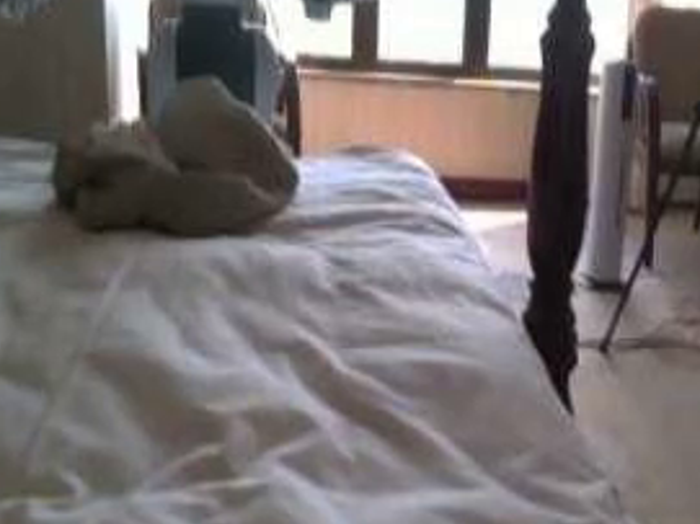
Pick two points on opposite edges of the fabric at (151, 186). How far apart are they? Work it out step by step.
Actual size: about 29.0 cm
Edge pixels: (80, 222), (270, 129)
Size in the image = sqrt((270 - 80)^2 + (222 - 129)^2) = 212 px
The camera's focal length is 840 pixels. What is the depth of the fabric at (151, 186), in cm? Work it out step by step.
Depth = focal length * actual size / size in the image = 840 * 29.0 / 212 = 114.9 cm
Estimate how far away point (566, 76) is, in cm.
132.6
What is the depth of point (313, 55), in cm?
448.5
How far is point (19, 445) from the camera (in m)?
0.60
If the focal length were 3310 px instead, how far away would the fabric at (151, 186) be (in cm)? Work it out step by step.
Depth = focal length * actual size / size in the image = 3310 * 29.0 / 212 = 452.8 cm
